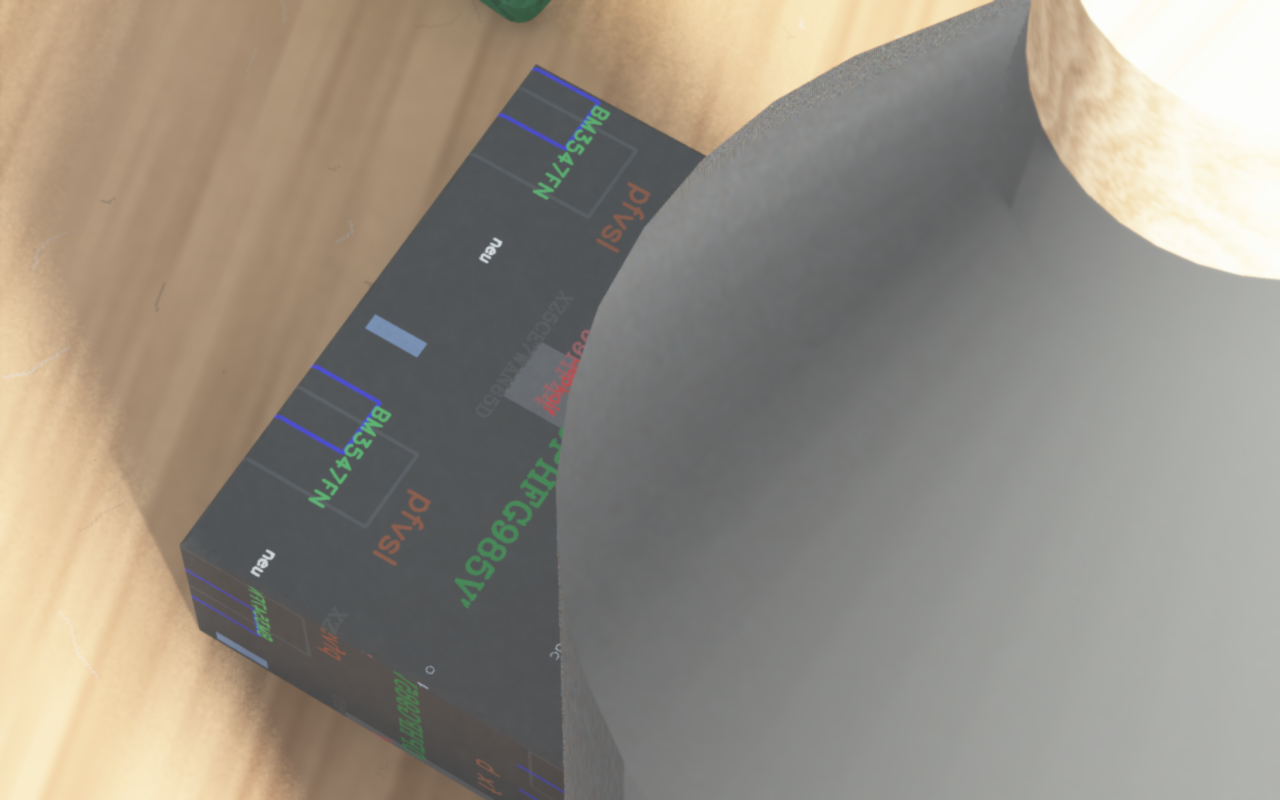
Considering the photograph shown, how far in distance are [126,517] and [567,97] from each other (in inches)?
3.33

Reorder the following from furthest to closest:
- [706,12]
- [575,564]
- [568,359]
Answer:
[706,12]
[568,359]
[575,564]

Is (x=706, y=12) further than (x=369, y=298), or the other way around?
(x=706, y=12)

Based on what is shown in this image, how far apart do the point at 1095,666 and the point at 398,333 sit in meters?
0.282

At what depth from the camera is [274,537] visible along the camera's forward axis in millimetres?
513

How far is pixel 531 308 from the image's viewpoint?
52.8cm

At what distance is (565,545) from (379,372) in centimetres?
23.7

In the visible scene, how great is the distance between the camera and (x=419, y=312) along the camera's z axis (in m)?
0.528

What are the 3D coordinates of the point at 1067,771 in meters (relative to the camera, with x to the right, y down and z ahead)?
(0.028, 0.024, 0.258)

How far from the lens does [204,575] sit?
0.517 meters

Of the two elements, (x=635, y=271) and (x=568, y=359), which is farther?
(x=568, y=359)

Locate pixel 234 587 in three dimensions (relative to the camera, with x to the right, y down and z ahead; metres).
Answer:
(-0.053, 0.025, 0.514)

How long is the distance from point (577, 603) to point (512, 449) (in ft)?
0.764

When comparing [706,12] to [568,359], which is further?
[706,12]

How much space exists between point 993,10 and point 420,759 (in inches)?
11.06

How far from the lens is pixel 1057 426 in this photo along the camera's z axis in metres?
0.244

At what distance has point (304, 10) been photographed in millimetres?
584

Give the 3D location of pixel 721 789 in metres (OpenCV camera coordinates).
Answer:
(0.006, 0.027, 0.275)

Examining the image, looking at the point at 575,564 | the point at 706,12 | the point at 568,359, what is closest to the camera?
the point at 575,564

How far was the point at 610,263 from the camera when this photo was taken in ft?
1.742

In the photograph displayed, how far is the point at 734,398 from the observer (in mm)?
269

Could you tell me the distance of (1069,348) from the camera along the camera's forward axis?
24.1 cm

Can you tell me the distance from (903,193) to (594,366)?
0.149 ft
